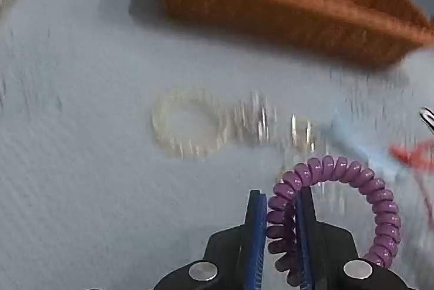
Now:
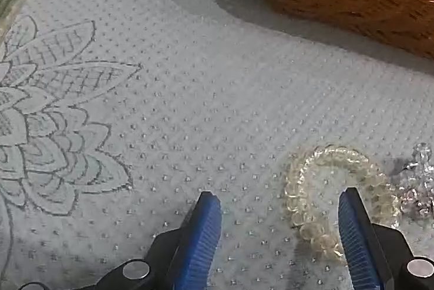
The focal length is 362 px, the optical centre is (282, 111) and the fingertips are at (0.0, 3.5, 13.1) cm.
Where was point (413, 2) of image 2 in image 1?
[276, 7]
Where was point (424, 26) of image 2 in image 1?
[287, 23]
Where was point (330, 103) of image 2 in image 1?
[201, 77]
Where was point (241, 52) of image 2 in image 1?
[142, 48]
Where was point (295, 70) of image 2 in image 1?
[179, 57]
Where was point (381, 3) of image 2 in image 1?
[251, 10]
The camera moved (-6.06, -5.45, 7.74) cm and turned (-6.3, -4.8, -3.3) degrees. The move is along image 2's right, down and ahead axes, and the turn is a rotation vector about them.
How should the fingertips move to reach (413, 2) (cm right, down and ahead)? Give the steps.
Match in image 1: (276, 7)
Lens distortion: too large to triangulate
Depth ≈ 18.8 cm
Right of the camera ≈ 7.4 cm
Down from the camera ≈ -6.2 cm
Offset = (right, down, depth) - fingertips = (7.4, -6.2, 18.8) - (0.0, 3.5, 13.1) = (7.4, -9.7, 5.7) cm
Between the fingers? no
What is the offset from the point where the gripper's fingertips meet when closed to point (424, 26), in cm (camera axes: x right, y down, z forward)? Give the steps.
Match in image 1: (287, 23)
Lens distortion: too large to triangulate
Depth ≈ 21.9 cm
Right of the camera ≈ 9.3 cm
Down from the camera ≈ -5.6 cm
Offset = (right, down, depth) - fingertips = (9.3, -5.6, 21.9) - (0.0, 3.5, 13.1) = (9.3, -9.1, 8.8) cm
Between the fingers? no
